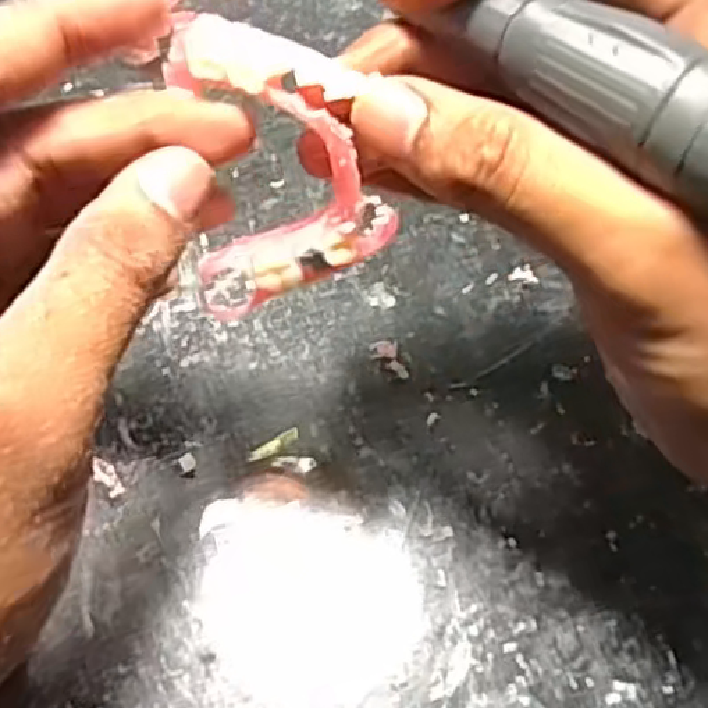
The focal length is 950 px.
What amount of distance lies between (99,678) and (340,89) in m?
0.152

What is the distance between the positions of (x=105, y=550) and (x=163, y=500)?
0.065ft

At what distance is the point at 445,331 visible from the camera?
0.292 metres

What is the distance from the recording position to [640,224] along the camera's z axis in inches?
6.86

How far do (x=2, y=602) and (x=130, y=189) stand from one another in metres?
0.080

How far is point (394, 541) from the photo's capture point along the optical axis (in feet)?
0.849

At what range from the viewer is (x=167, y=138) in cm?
20.1

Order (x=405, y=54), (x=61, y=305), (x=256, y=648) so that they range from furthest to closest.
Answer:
1. (x=256, y=648)
2. (x=405, y=54)
3. (x=61, y=305)

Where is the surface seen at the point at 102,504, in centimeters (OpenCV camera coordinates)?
(-6.8, 4.0, 25.8)

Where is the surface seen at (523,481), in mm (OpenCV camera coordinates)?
(47, 35, 268)

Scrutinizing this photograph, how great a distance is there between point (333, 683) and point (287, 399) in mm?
80

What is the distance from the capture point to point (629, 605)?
0.250m

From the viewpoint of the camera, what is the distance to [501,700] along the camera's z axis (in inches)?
9.35

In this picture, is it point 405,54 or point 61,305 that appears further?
point 405,54

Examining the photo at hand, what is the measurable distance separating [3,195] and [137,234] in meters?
0.034

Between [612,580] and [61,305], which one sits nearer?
[61,305]

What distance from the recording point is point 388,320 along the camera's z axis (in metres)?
0.294

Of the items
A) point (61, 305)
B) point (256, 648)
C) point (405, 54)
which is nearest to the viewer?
point (61, 305)

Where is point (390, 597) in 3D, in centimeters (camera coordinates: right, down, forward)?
(0.9, 6.3, 25.1)

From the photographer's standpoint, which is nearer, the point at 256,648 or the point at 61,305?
the point at 61,305

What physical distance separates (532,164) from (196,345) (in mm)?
140

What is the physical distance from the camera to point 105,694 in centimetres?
23.4

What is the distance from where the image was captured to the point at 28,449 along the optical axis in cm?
15.9
